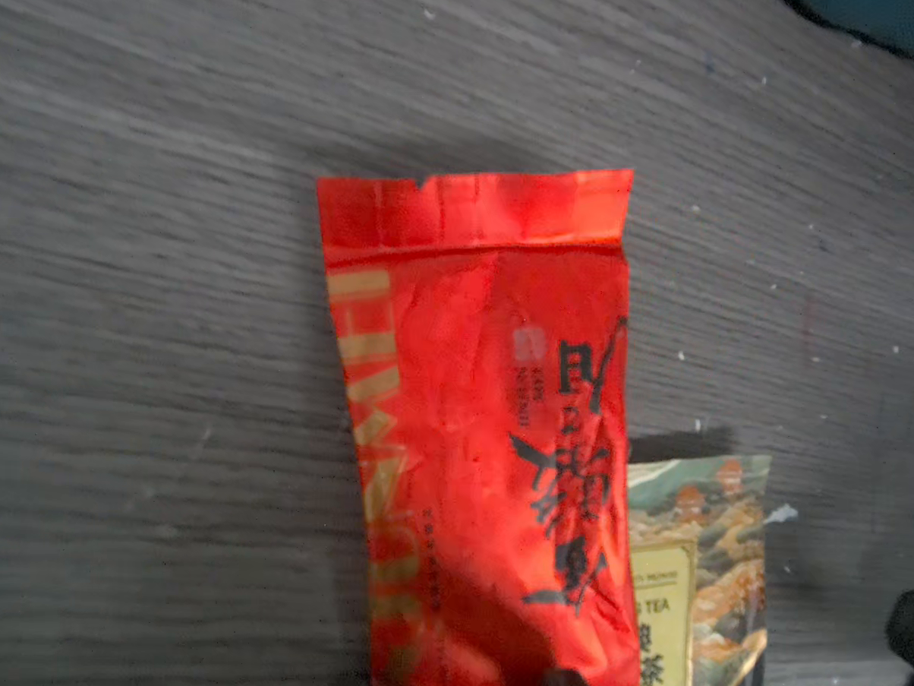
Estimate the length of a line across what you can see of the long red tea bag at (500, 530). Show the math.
Physical size ≈ 4.6 cm
Endpoints: (366, 534), (627, 527)
Apparent size = √((627 − 366)² + (534 − 527)²) = 261 px
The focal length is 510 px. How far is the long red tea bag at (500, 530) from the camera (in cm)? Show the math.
Distance from the camera = focal length × physical size ÷ apparent size = 510 × 4.6 ÷ 261 = 9.0 cm
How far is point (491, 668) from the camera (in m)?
0.086
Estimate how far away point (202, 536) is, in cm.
8.6
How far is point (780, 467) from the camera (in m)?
0.134
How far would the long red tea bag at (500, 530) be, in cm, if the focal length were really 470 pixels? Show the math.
Distance from the camera = focal length × physical size ÷ apparent size = 470 × 4.6 ÷ 261 = 8.3 cm
